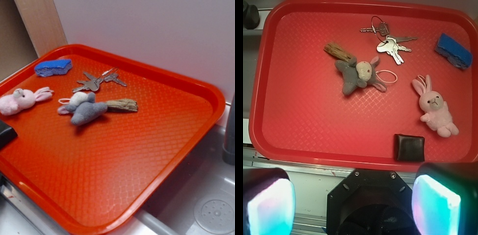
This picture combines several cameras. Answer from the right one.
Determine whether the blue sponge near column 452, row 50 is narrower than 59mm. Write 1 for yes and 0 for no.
1
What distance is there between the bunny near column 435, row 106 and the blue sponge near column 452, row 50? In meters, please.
0.113
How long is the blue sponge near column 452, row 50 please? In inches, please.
2.9
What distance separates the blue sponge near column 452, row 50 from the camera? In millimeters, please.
277
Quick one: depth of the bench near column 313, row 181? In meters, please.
0.293
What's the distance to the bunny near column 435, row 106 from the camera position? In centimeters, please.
26.2
